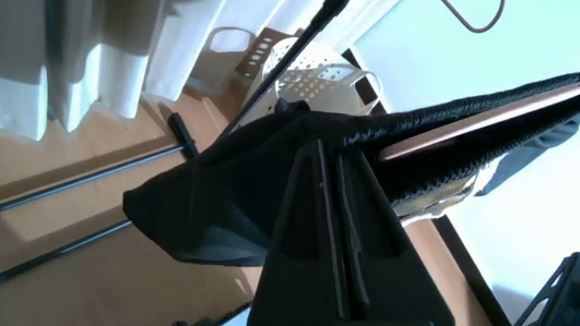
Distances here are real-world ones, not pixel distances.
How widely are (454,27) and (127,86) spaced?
1.23 metres

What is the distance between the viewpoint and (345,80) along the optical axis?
4.515 feet

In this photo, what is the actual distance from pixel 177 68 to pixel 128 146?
293 mm

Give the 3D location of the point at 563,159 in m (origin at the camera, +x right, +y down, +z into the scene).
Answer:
(1.021, -0.012, 1.295)

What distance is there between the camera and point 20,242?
913mm

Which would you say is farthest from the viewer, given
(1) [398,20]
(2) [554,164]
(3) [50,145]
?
(1) [398,20]

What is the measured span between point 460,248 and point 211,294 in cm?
124.6

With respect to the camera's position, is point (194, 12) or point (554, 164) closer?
point (194, 12)

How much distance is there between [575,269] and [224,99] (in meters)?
1.19

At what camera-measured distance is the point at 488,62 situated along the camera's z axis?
4.500 feet

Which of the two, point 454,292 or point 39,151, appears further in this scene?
point 454,292

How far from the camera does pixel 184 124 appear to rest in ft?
4.08

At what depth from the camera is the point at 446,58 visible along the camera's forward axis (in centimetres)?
148.6

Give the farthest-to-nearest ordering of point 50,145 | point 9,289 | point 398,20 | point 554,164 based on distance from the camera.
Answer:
point 398,20
point 554,164
point 50,145
point 9,289

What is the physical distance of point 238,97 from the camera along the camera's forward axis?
143.7 cm

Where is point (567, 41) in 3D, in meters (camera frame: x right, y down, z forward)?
(0.934, -0.409, 1.172)

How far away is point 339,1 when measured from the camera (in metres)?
0.57

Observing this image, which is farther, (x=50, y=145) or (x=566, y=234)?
(x=566, y=234)

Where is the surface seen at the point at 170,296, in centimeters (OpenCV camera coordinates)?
(-34.6, 38.8, 104.0)

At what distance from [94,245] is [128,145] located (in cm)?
32.3

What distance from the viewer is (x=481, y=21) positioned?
1.34 meters

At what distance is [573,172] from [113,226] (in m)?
1.59

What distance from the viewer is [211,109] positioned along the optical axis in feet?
4.44
